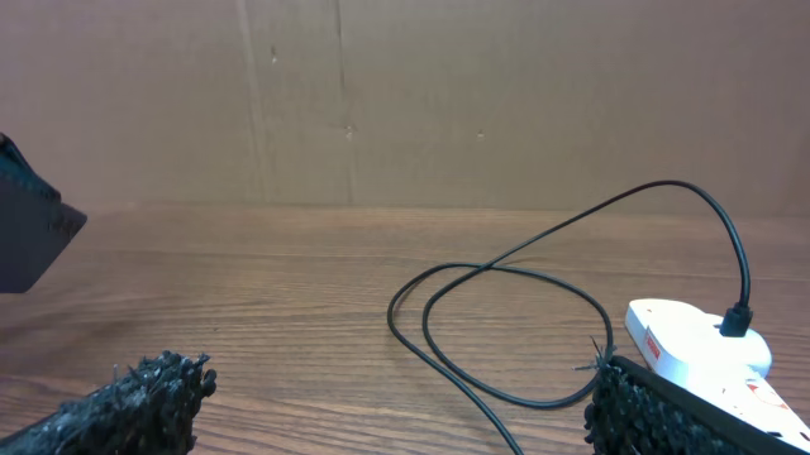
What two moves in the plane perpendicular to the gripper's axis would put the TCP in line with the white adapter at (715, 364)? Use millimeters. 205 millimeters to the right and 122 millimeters down.
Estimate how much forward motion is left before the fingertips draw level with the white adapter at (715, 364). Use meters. About 0.134 meters.
